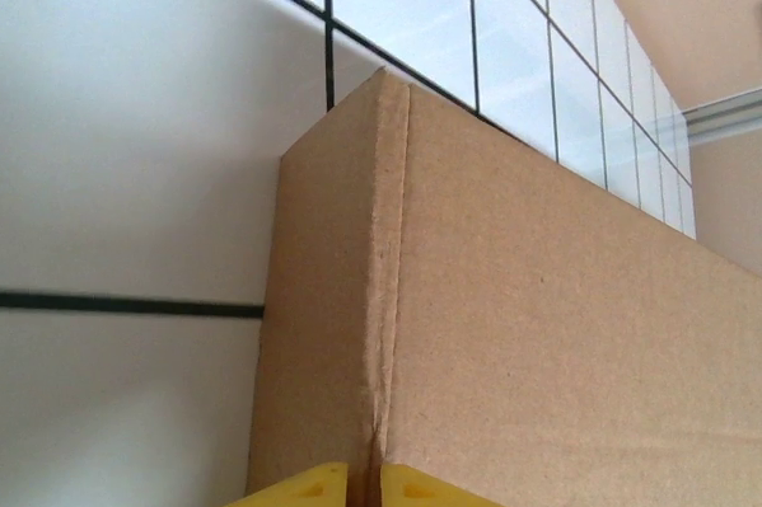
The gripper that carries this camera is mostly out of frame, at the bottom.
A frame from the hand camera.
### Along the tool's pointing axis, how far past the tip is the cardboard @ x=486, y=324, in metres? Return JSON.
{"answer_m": 0.042}

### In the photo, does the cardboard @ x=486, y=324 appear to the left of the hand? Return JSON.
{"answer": false}

